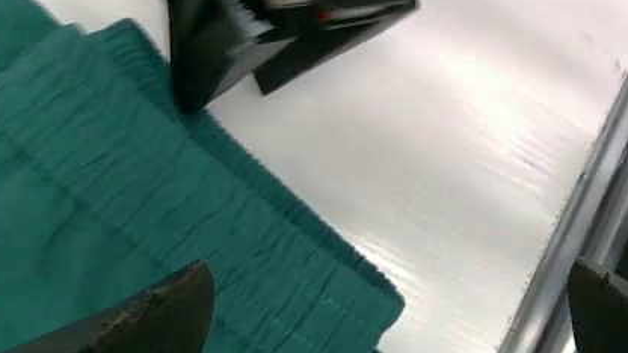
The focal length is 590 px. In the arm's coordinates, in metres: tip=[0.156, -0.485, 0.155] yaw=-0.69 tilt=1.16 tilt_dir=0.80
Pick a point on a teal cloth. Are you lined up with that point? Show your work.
Teal cloth: at (64, 187)
Going straight down, the gripper lands at: (349, 297)
Gap right in the picture: about -0.110 m
Gap up in the picture: about 0.040 m
Picture right, in the arm's axes = (cos(yaw), sin(yaw)) = (cos(-0.69), sin(-0.69)) = (0.771, -0.637)
Picture up, in the arm's axes = (-sin(yaw), cos(yaw)) = (0.637, 0.771)
Move = gap right * picture right + gap up * picture up = -0.110 * (0.771, -0.637) + 0.040 * (0.637, 0.771) = (-0.059, 0.101) m
New position = tip + move = (0.156, -0.485) + (-0.059, 0.101) = (0.097, -0.384) m
Length of the move = sqrt((-0.059)^2 + 0.101^2) = 0.117 m
Lined up (within 0.02 m)? 0.117 >= 0.02, so no
